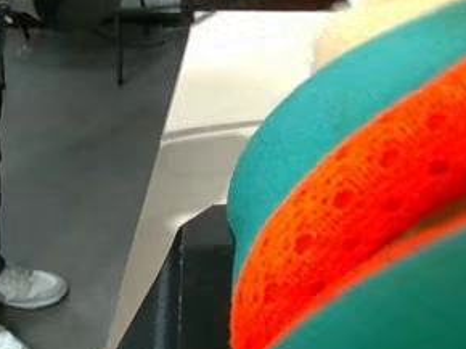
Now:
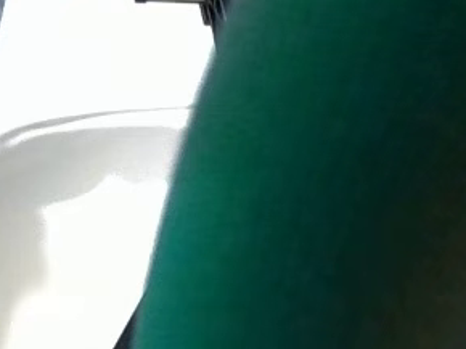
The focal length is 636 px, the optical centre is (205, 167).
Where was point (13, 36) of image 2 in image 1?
[208, 49]
